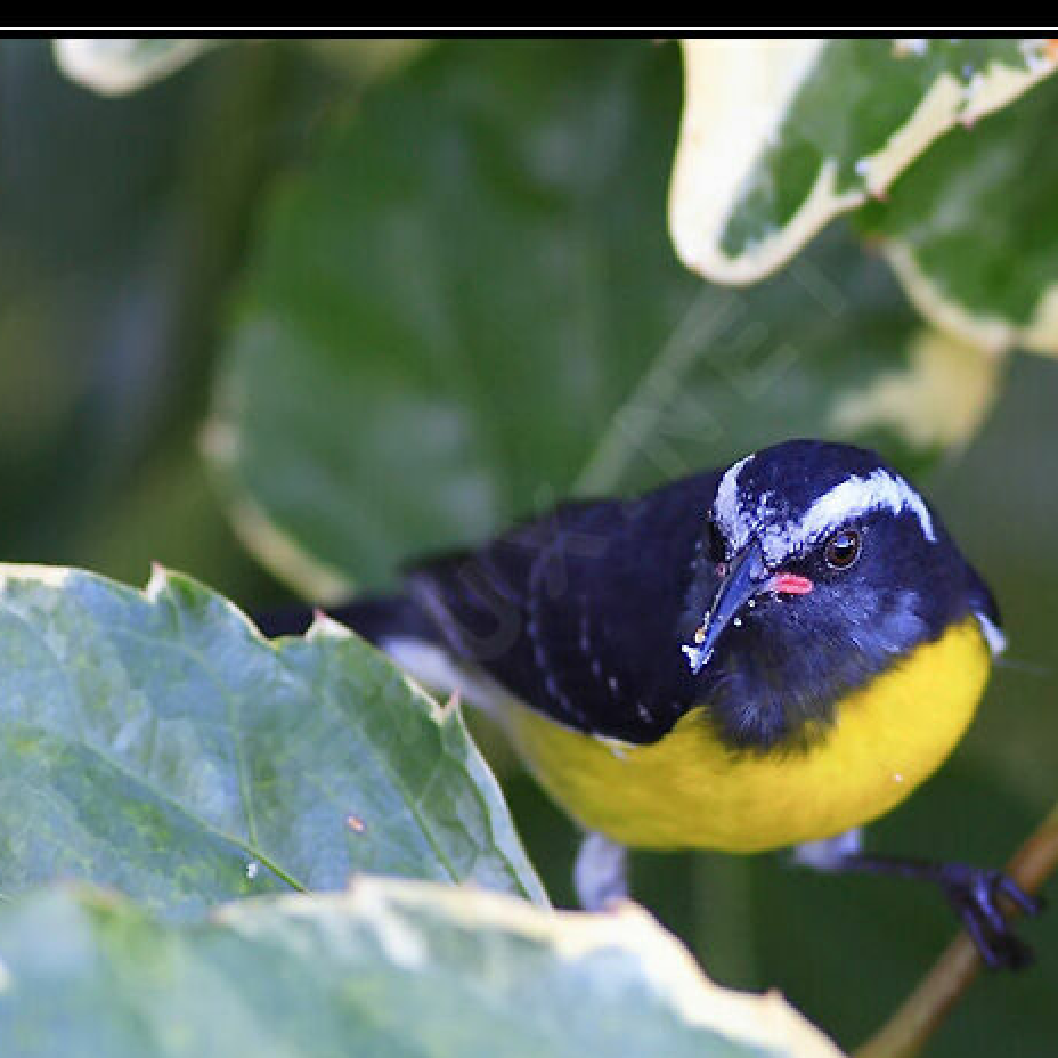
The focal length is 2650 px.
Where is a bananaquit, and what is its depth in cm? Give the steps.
Pixel: (721, 666)
Edges: (263, 619), (974, 701)
Apparent size = sqrt((974 - 263)**2 + (701 - 619)**2) = 716 px
Actual size ~ 7.9 cm
Distance = focal length * actual size / apparent size = 2650 * 7.9 / 716 = 29.2 cm
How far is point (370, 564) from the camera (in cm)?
35.1
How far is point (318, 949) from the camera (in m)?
0.218
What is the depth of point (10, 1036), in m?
0.205
